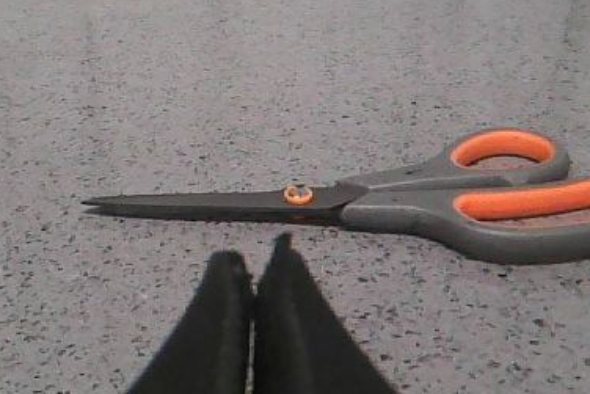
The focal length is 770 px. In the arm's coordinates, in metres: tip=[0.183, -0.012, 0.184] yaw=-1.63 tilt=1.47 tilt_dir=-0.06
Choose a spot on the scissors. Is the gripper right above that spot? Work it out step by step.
Scissors: pixel (493, 197)
Going straight down, the gripper lands: below the image
Error right in the image ≈ 0.087 m
Error up in the image ≈ 0.143 m
Image right, in the arm's axes = (cos(yaw), sin(yaw)) = (cos(-1.63), sin(-1.63)) = (-0.059, -0.998)
Image up, in the arm's axes = (-sin(yaw), cos(yaw)) = (0.998, -0.059)
Move = error right × image right + error up × image up = 0.087 × (-0.059, -0.998) + 0.143 × (0.998, -0.059) = (0.138, -0.095) m
Goal = tip + move = (0.183, -0.012) + (0.138, -0.095) = (0.321, -0.107) m
Distance to move = √(0.138² + (-0.095)²) = 0.168 m
Lined up (within 0.02 m)? 0.168 ≥ 0.02, so no
